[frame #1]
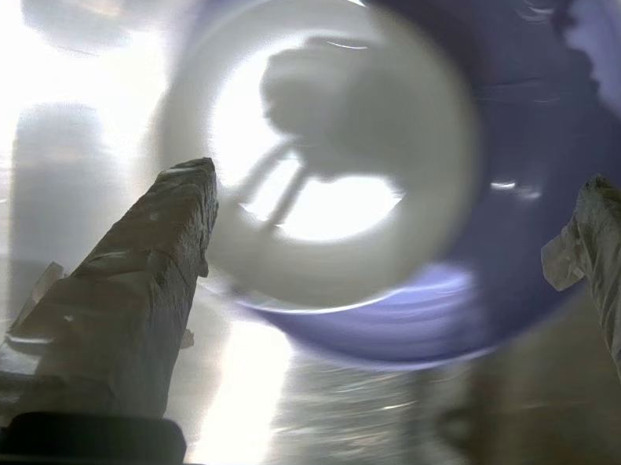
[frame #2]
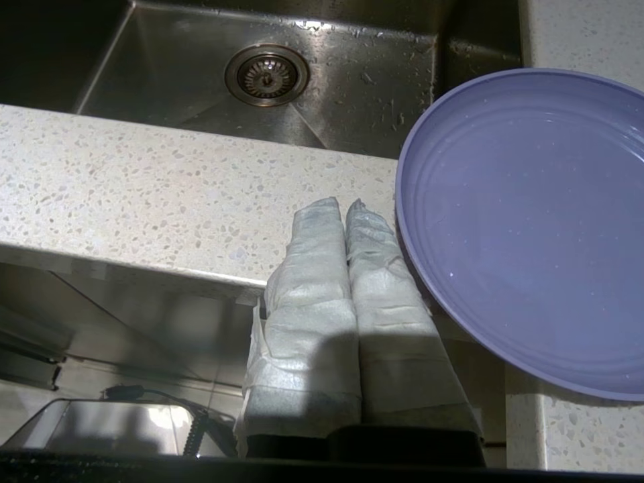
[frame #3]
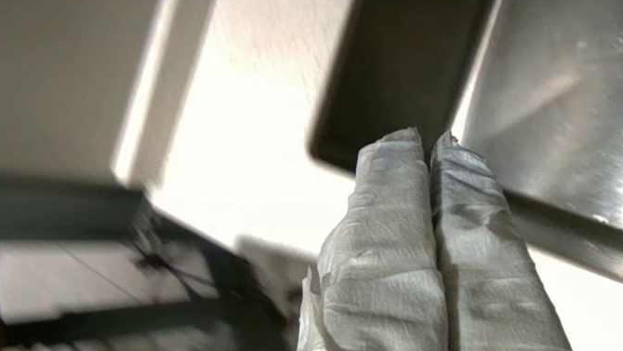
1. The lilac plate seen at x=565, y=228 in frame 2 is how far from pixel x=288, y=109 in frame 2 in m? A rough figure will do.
Somewhere around 0.40 m.
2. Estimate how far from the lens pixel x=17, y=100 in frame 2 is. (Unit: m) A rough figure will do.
I'd say 0.45 m.
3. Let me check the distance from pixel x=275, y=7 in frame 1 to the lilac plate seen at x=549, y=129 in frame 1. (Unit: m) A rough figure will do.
About 0.13 m, straight-line.
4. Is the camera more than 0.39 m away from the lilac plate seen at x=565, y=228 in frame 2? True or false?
false
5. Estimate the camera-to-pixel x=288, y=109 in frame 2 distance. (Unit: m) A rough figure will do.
Around 0.57 m.
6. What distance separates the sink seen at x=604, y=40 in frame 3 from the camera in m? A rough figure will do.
Somewhere near 0.56 m.
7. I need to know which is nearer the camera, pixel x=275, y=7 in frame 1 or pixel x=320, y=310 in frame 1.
Looks like pixel x=275, y=7 in frame 1.
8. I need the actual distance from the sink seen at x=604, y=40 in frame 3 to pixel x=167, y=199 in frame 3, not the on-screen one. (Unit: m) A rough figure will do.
My estimate is 0.45 m.
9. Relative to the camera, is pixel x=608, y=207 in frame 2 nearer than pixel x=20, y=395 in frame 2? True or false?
true
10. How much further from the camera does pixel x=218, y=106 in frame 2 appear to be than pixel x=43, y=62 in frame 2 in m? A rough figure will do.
0.09 m behind.
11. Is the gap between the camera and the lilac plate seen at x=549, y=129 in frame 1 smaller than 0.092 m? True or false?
false
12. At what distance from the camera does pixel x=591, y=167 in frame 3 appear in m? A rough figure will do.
Looks like 0.57 m.
